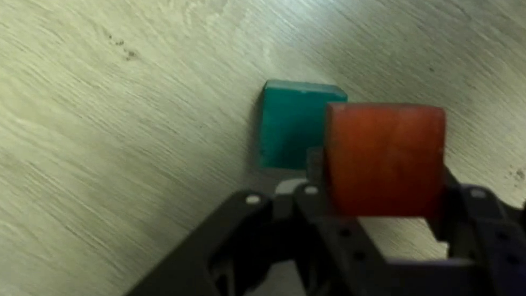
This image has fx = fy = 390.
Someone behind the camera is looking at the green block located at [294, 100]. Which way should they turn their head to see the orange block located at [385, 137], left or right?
right
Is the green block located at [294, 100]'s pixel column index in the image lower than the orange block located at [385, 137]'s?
yes
